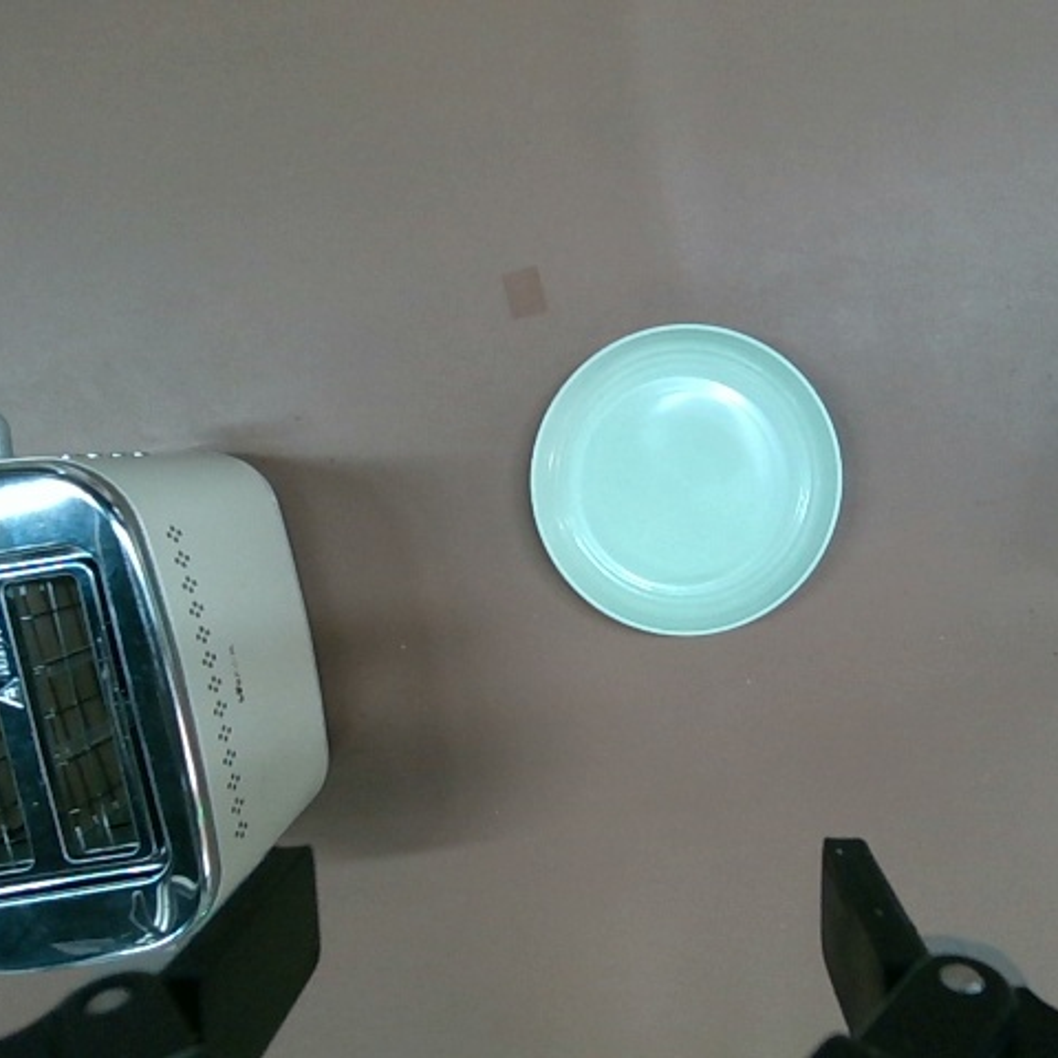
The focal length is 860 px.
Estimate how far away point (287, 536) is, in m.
0.572
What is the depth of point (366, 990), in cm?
61.3
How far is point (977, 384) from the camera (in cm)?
56.4
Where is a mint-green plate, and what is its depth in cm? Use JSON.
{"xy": [688, 461], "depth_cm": 56.1}
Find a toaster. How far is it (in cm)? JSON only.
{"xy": [124, 739], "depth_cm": 40.6}
